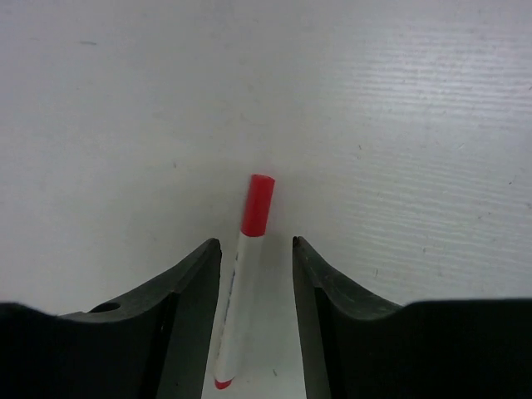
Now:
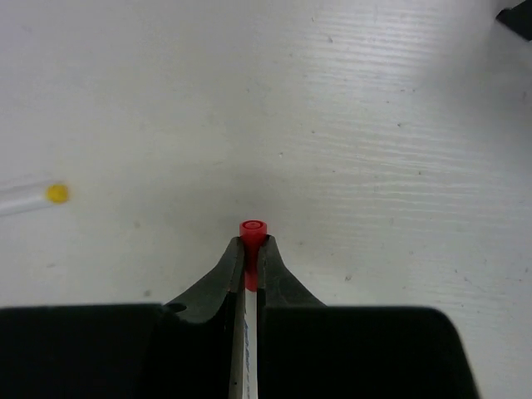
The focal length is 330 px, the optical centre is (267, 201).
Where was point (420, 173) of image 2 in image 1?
out of view
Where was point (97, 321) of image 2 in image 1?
on the gripper
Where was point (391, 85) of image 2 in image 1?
out of view
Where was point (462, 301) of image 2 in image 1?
out of view
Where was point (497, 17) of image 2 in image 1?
out of view
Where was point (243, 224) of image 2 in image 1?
moved
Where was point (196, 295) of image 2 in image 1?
on the gripper
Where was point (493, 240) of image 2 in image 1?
out of view
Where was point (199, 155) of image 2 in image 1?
hidden
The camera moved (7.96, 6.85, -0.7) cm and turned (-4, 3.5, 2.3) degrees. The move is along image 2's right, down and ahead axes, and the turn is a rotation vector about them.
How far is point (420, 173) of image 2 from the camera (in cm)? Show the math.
Same point in image 1: out of view, so can't triangulate
Estimated depth ~ 17.2 cm
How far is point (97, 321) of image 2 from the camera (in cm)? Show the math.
Same point in image 1: it moves with the camera, so can't triangulate
Estimated depth ~ 3.3 cm
